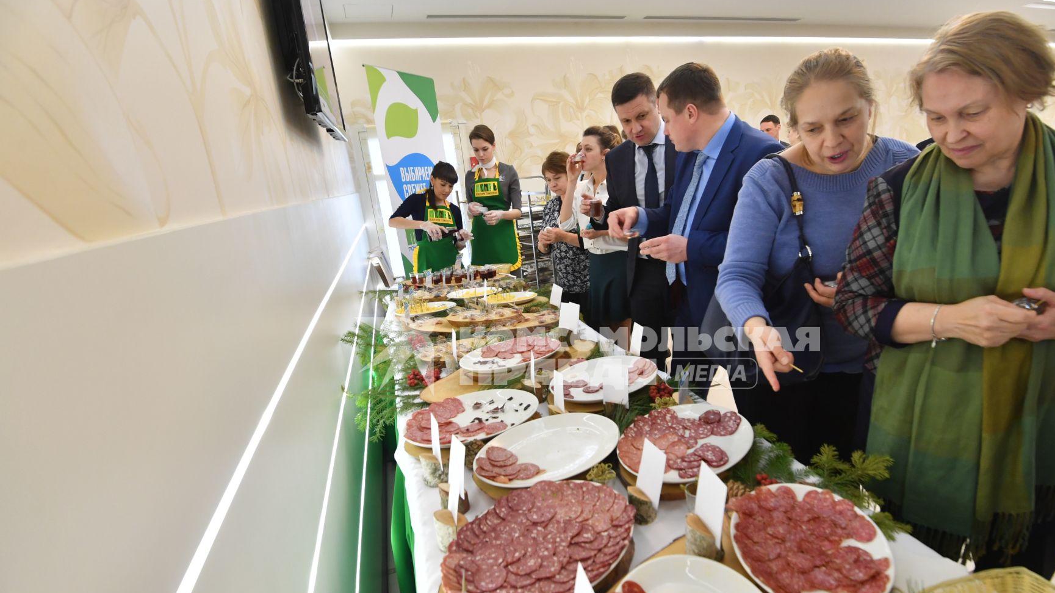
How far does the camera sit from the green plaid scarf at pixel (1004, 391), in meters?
approx. 1.019 m

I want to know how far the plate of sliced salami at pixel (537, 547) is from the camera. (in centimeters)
approx. 88.5 cm

